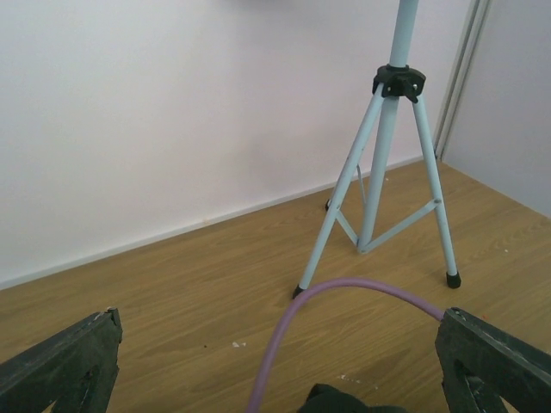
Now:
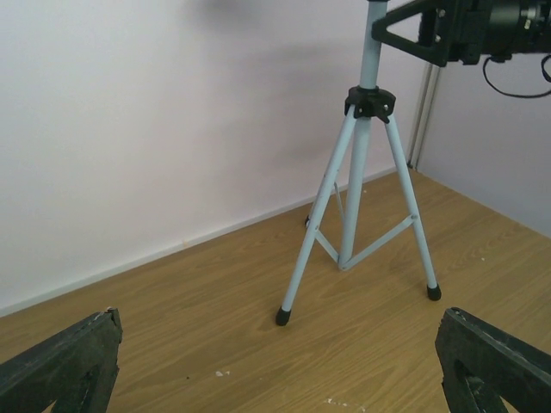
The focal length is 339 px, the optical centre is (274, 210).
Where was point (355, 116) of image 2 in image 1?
[383, 95]
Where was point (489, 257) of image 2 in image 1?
[513, 249]
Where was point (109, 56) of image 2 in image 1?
[142, 30]
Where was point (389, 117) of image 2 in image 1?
[418, 97]
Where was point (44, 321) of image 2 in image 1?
[71, 286]
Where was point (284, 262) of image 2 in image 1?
[303, 244]
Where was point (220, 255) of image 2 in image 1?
[240, 234]
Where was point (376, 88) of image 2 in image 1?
[406, 67]
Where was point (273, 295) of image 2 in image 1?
[291, 274]
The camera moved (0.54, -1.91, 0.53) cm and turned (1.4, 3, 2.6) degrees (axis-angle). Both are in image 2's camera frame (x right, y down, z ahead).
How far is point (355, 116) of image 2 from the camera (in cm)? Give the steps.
Same point in image 1: (383, 95)
Lens distortion: small
Corrected for the turn = (383, 95) rotated by (-1.4, -3, -2.6) degrees = (358, 101)
Disparity in y = 101 − 116 = -15 px
Pixels from centre = 101 − 210 = -109 px
Depth = (focal length × move down − pixels from centre × move ahead) / disparity = (339 × (-1.91) − (-109) × 0.53) / (-15) = (-647.49 − (-57.77)) / (-15) = -589.72 / (-15) = 39.3 cm
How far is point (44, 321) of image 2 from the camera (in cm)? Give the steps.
Same point in image 1: (71, 286)
Lens distortion: small
Corrected for the turn = (71, 286) rotated by (-1.4, -3, -2.6) degrees = (49, 307)
Disparity in y = 307 − 321 = -14 px
Pixels from centre = 307 − 210 = 97 px
Depth = (focal length × move down − pixels from centre × move ahead) / disparity = (339 × (-1.91) − 97 × 0.53) / (-14) = (-647.49 − 51.41) / (-14) = -698.9 / (-14) = 49.9 cm
